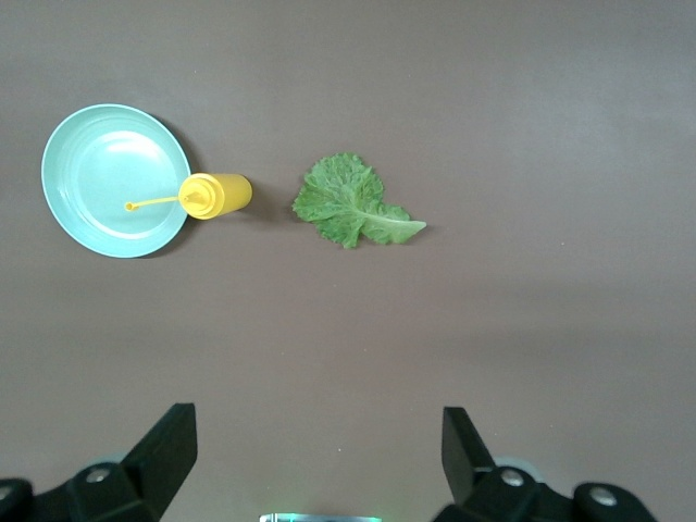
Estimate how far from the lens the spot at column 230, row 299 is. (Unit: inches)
23.9 in
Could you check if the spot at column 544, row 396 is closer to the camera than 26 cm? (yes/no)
no
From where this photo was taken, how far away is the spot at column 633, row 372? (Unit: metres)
0.620 m
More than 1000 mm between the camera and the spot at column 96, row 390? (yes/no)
no
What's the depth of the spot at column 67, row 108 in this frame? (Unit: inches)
21.9 in
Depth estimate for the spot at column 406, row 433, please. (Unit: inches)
25.4 in
